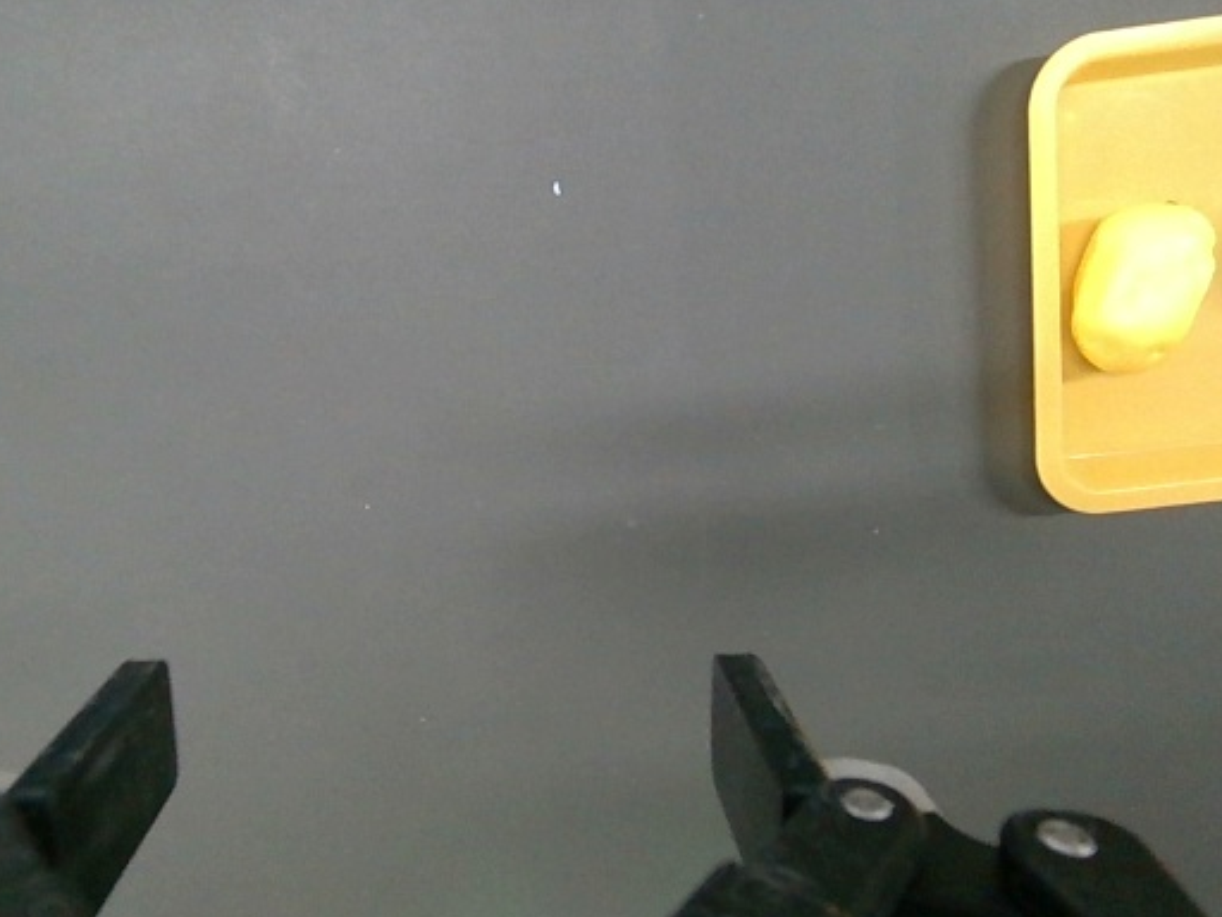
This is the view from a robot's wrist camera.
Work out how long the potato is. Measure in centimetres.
9.1 cm
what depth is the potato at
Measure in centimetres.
46.8 cm
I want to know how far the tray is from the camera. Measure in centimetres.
50.9 cm
